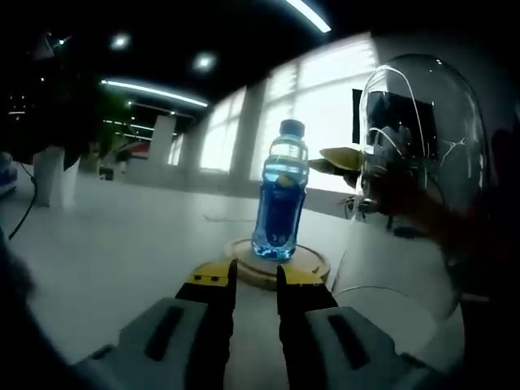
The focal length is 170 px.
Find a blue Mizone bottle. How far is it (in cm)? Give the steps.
Location: (286, 170)
Edges: (261, 186), (305, 193)
Span in the image = √((305 - 261)² + (193 - 186)²) = 45 px
Actual span ≈ 6.3 cm
Distance from the camera = focal length × actual span / span in the image = 170 × 6.3 / 45 = 23.8 cm
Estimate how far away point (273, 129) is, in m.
2.217
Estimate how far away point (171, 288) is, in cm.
14.4
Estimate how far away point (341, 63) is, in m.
1.450
